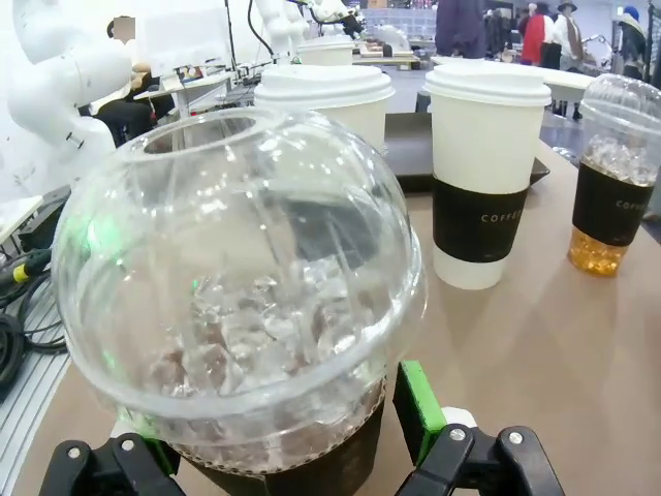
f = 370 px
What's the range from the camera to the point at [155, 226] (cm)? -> 7.1
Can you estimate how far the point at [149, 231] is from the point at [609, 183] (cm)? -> 30.8
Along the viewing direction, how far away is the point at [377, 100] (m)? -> 0.197
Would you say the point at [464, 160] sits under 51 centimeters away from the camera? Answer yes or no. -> yes
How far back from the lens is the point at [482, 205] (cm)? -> 23.8
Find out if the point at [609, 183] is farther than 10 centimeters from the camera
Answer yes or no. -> yes
